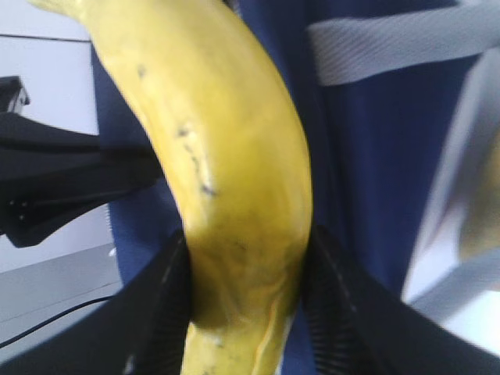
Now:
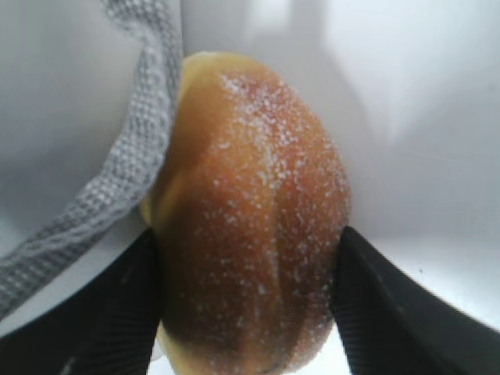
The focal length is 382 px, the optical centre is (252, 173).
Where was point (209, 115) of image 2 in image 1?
out of view
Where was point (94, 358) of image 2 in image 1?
on the gripper
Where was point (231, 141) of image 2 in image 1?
out of view
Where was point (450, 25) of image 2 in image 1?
out of view
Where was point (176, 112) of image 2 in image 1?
out of view
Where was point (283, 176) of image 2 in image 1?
out of view
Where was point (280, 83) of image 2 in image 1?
out of view
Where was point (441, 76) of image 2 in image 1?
out of view
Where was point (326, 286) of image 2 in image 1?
on the gripper
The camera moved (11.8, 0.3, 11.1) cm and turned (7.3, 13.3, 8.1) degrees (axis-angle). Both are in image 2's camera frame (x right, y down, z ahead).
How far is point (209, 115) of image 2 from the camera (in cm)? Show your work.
Match in image 1: out of view, so can't triangulate
Estimated depth ≈ 9.4 cm
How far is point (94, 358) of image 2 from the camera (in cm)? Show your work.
Match in image 1: it moves with the camera, so can't triangulate
Estimated depth ≈ 6.4 cm
